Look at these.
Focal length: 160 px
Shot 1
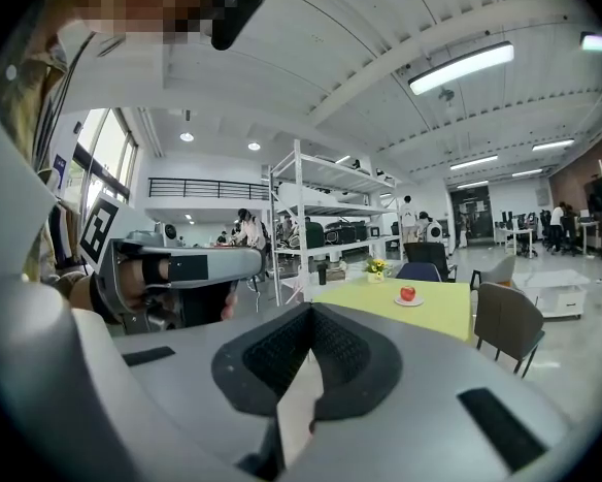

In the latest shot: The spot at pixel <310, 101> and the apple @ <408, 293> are two hundred forty centimetres apart.
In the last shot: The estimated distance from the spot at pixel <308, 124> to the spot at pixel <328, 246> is one hundred seventy-nine centimetres.
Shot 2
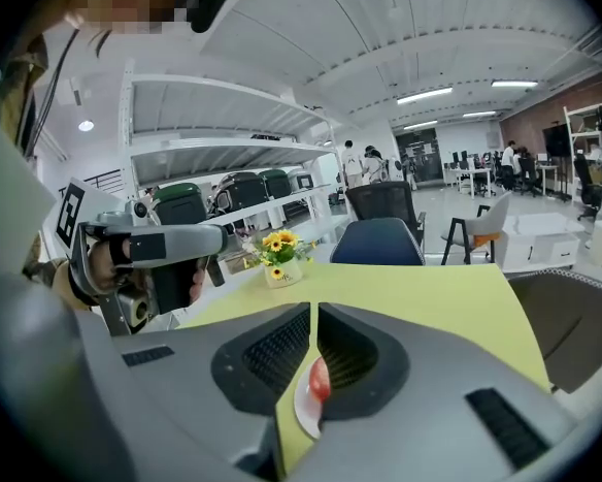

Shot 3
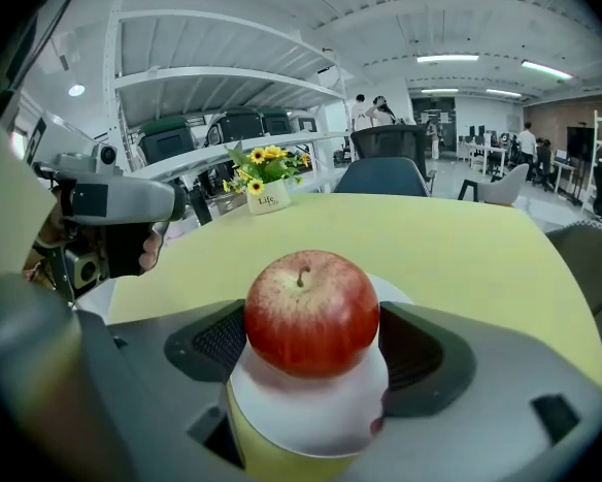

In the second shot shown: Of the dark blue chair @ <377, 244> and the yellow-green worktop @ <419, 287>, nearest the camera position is the yellow-green worktop.
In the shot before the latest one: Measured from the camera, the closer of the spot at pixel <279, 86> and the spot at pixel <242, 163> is the spot at pixel <242, 163>.
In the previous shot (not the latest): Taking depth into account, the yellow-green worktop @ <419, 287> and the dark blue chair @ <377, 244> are thirty-nine centimetres apart.
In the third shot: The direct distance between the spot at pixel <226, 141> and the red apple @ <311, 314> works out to ninety-seven centimetres.
